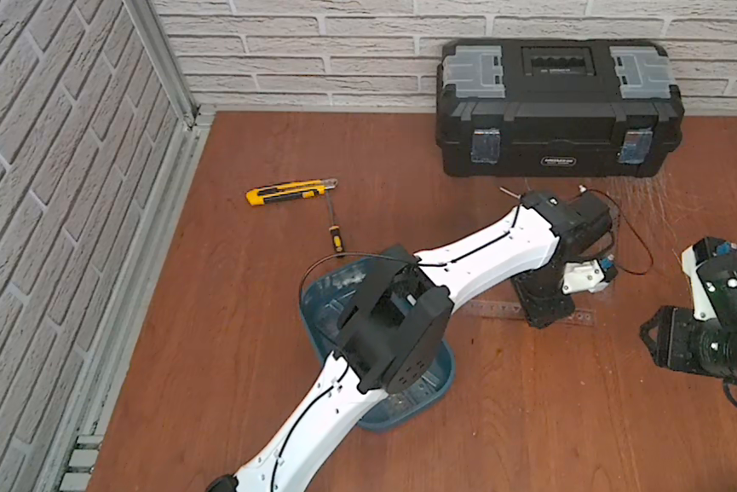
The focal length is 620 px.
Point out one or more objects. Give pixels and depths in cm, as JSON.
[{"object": "small black yellow screwdriver", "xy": [338, 242], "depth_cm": 102.2}, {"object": "black plastic toolbox", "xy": [549, 107], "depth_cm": 99.5}, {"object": "yellow black utility knife", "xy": [295, 188], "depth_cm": 110.7}]
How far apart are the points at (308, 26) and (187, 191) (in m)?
0.368
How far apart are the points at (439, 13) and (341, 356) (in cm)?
66.8
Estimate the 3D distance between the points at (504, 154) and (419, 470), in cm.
50.0
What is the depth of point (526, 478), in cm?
81.2
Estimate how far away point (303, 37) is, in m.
1.141
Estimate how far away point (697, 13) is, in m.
1.100
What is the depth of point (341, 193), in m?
1.102
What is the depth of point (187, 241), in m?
1.047
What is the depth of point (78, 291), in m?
0.921
